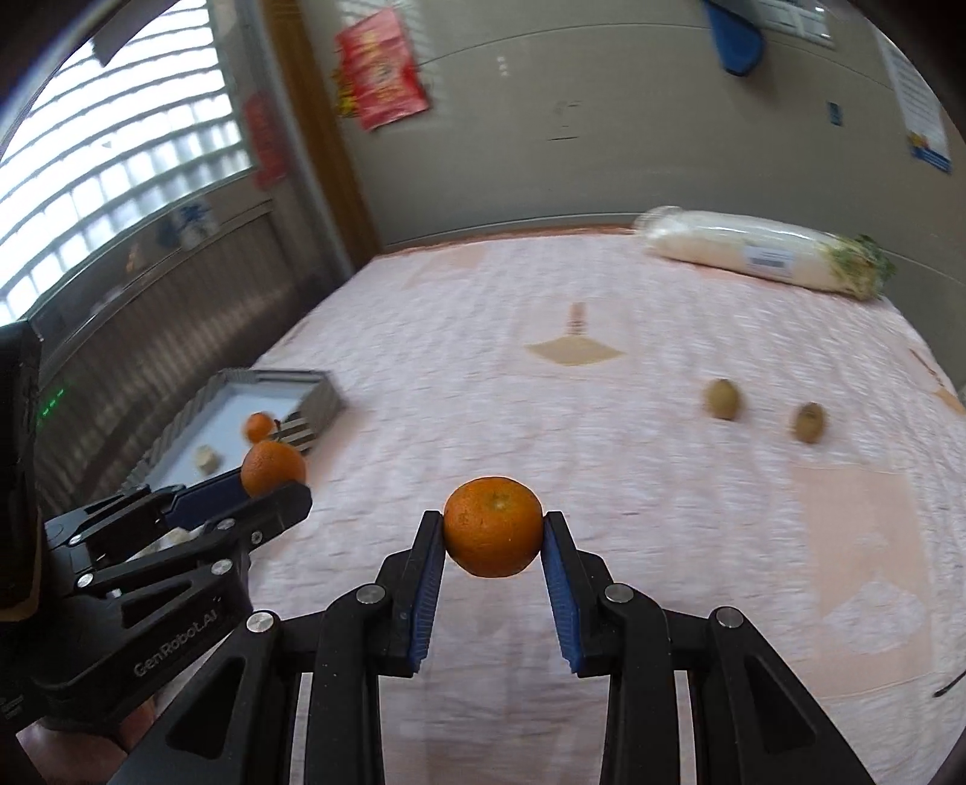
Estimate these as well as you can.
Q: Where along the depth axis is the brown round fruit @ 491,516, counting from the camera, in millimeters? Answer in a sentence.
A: The brown round fruit @ 491,516 lies at roughly 109 millimeters from the camera.
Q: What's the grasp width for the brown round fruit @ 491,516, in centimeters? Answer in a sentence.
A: A grasp on the brown round fruit @ 491,516 requires a jaw opening of about 3.1 centimeters.
